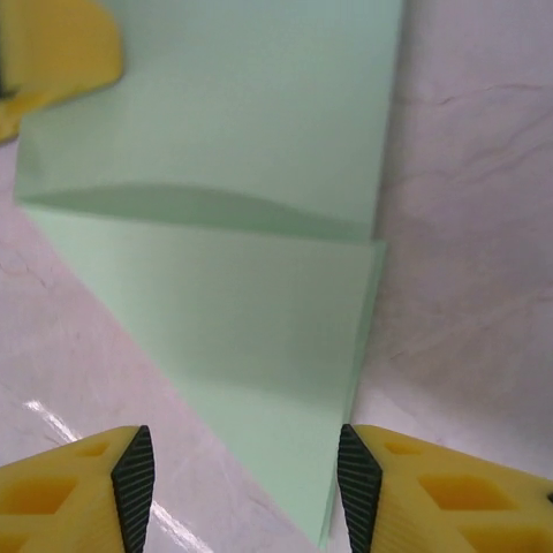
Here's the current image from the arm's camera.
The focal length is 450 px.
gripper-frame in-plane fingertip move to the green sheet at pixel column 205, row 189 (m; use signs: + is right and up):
[-0.011, 0.036]
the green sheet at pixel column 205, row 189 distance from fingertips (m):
0.077
